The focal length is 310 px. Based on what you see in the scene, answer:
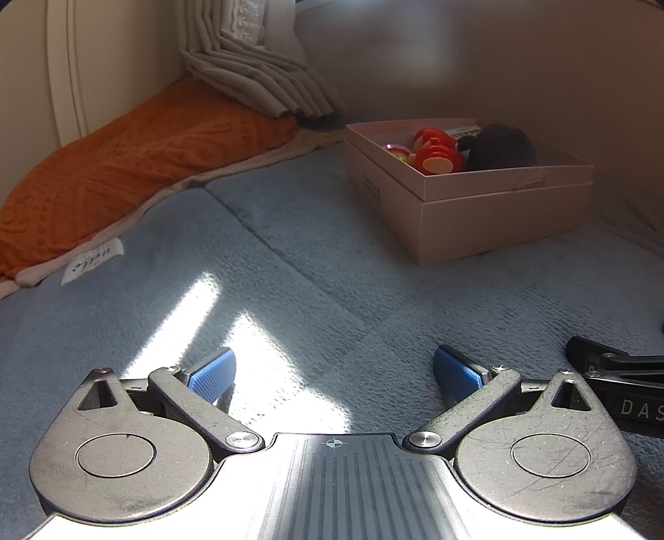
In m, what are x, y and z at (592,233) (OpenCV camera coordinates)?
(0.259, -0.040, 0.225)

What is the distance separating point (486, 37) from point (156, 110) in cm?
61.4

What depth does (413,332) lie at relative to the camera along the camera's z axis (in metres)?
0.16

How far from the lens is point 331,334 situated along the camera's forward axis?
0.17 meters

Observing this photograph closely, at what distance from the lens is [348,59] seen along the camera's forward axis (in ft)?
1.69

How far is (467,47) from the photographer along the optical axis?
34.7 centimetres

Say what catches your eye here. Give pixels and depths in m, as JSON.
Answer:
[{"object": "black plush", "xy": [498, 146], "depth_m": 0.232}, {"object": "white label", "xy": [91, 260], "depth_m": 0.281}, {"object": "grey-blue blanket", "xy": [291, 266], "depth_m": 0.224}, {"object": "orange textured cushion", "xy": [125, 166], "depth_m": 0.360}, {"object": "pink cardboard box", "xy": [490, 216], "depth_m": 0.199}]

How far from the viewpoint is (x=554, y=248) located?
0.21m

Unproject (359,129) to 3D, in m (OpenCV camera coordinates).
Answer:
(0.031, -0.166, 0.329)

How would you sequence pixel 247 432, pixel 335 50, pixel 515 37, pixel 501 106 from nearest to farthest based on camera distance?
pixel 247 432
pixel 515 37
pixel 501 106
pixel 335 50

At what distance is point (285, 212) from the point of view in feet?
0.96

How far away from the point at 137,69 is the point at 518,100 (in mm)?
785

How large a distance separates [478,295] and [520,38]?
39.8 centimetres

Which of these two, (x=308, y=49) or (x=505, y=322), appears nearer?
(x=505, y=322)

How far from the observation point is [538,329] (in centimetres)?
14.8

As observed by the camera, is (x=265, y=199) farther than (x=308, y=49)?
No

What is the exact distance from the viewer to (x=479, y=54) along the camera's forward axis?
1.119ft

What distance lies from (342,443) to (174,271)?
0.23m
